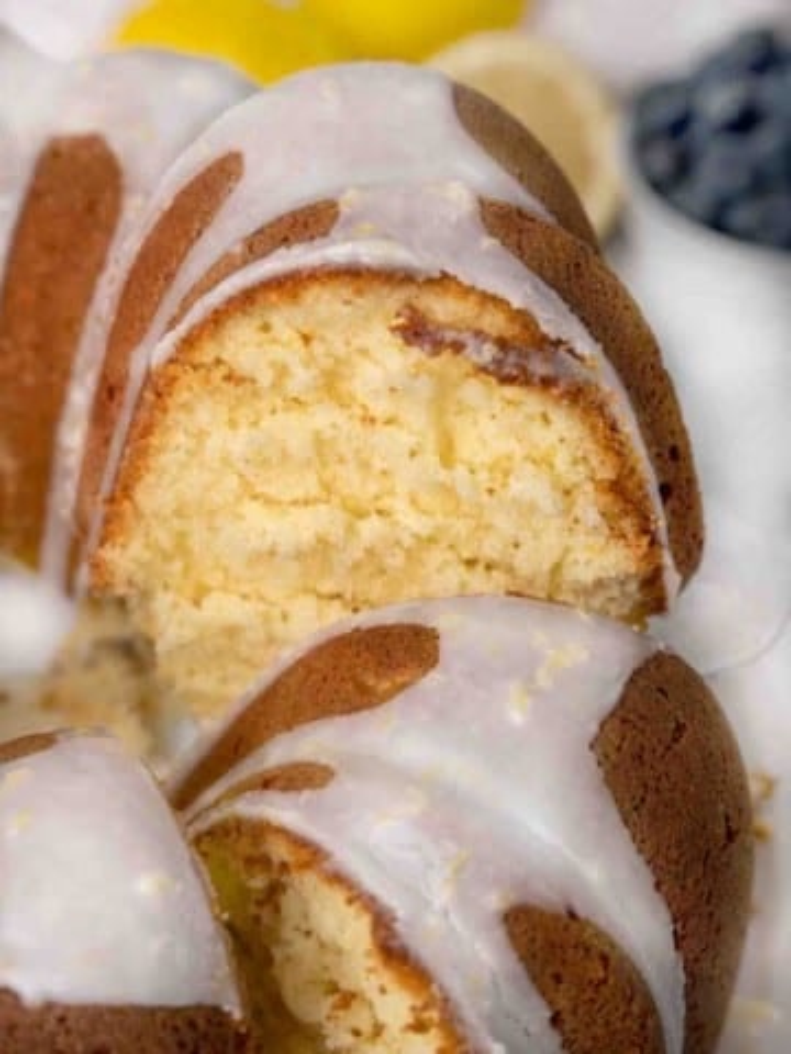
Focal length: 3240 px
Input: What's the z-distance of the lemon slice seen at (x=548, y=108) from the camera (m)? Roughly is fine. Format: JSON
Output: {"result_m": 0.71}
